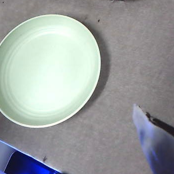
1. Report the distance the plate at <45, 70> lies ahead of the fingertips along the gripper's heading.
10 inches
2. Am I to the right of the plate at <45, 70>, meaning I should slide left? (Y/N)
Y
